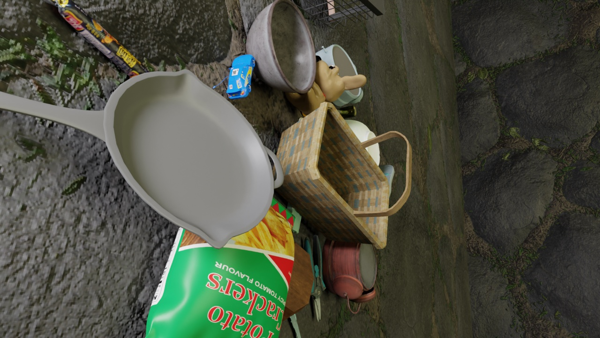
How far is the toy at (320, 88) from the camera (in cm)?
76.9
